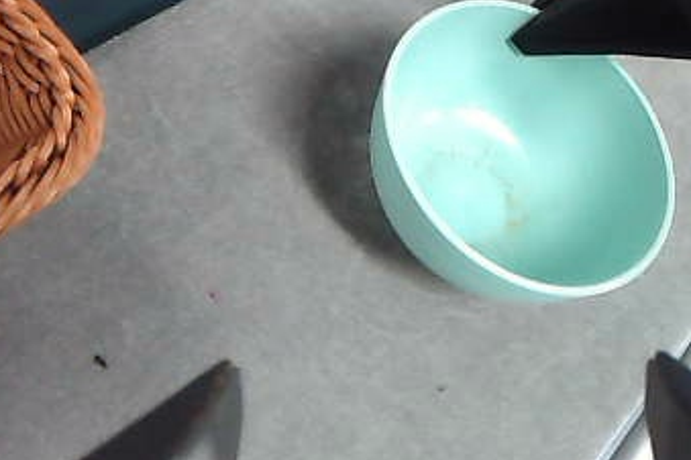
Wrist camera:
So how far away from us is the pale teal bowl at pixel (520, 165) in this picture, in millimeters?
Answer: Somewhere near 399 mm.
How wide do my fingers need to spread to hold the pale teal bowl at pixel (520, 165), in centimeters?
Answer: Looks like 11.8 cm.
